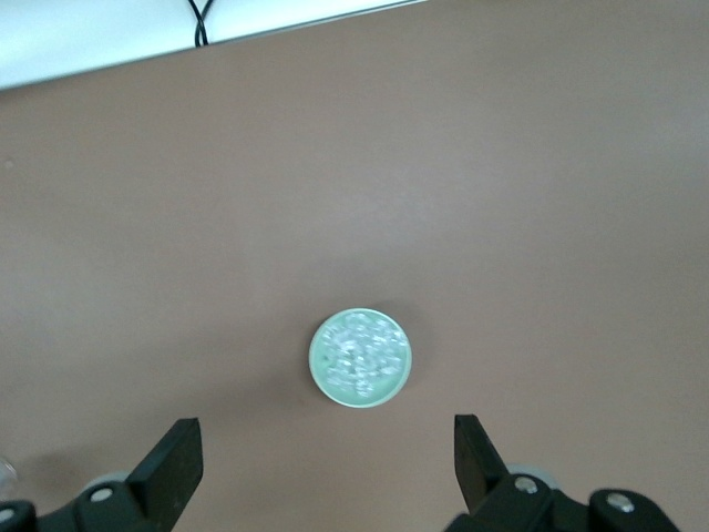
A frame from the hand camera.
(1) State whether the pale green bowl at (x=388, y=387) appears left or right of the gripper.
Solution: right
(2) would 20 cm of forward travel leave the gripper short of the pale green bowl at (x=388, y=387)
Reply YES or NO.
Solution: YES
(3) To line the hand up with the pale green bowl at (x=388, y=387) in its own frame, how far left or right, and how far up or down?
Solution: right: 5.7 cm, then down: 15.2 cm
